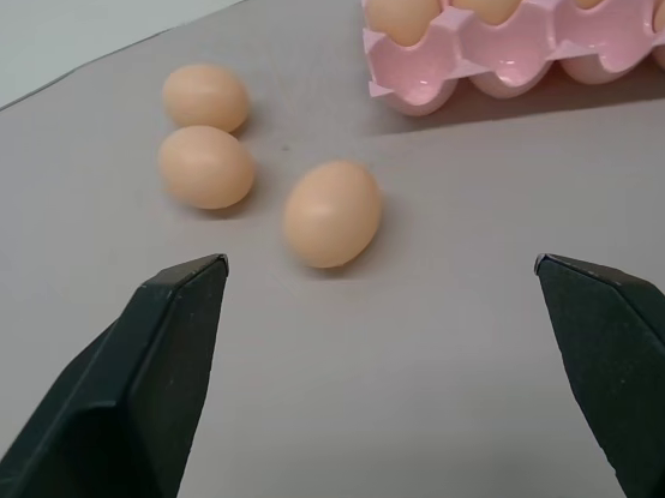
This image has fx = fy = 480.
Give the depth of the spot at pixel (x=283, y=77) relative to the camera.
29.3 cm
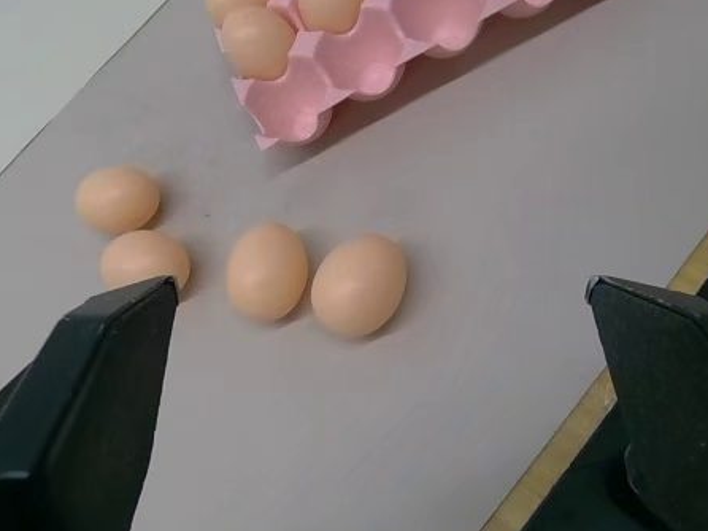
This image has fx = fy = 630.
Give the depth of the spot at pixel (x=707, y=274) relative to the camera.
25.1 cm
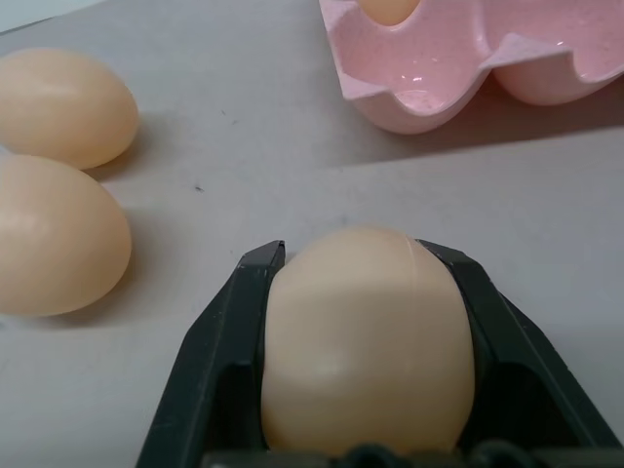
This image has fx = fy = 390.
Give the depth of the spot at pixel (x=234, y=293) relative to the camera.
7.7 cm
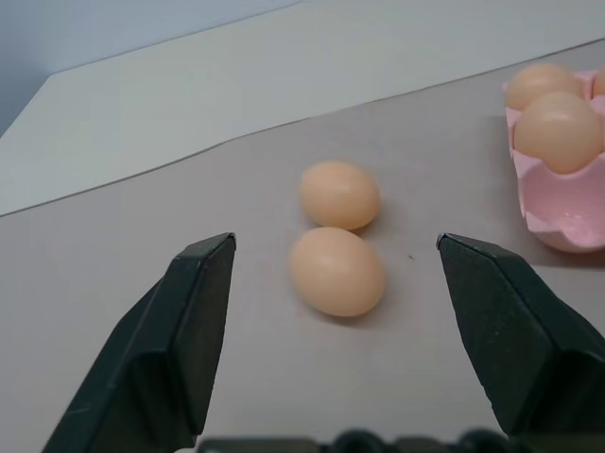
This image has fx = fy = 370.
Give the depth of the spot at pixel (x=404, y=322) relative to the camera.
17.2 cm
